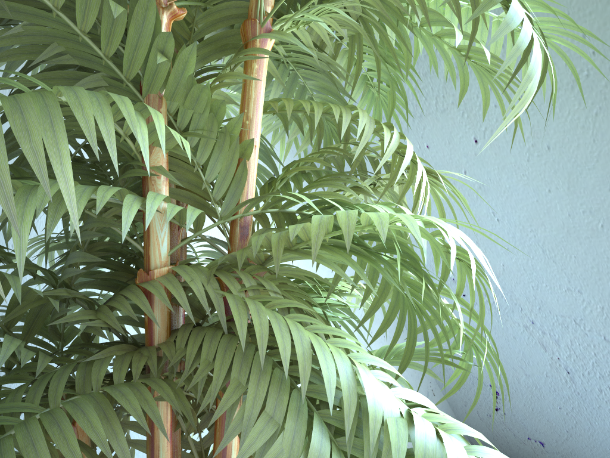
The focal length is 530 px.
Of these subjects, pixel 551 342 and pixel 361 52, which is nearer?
pixel 361 52

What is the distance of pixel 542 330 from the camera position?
1663 mm

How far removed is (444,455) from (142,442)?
36cm

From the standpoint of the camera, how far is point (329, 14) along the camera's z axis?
1.98 ft

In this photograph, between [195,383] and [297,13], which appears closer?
[195,383]

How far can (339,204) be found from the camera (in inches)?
20.8

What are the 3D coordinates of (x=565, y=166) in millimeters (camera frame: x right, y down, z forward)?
(622, -150, 1261)

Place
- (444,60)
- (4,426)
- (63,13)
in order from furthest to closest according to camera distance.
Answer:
(444,60)
(63,13)
(4,426)

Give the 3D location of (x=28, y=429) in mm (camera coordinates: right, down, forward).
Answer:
(-185, 134, 354)

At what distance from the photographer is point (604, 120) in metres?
1.13

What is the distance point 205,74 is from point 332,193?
4.06ft

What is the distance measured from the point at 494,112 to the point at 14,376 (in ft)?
3.90

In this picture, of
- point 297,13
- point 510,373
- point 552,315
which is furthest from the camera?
point 510,373

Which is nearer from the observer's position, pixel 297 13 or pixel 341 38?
pixel 297 13

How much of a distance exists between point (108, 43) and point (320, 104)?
0.25 m

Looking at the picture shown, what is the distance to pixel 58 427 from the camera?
355 millimetres

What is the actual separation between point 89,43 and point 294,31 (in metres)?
0.24

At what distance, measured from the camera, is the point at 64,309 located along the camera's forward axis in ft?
1.55

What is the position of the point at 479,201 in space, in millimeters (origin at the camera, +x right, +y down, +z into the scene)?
(502, -79, 1516)

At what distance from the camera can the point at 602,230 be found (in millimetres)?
1297

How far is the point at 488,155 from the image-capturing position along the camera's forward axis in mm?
1398

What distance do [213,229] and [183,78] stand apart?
4.22 feet

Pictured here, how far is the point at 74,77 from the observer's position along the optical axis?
48 cm
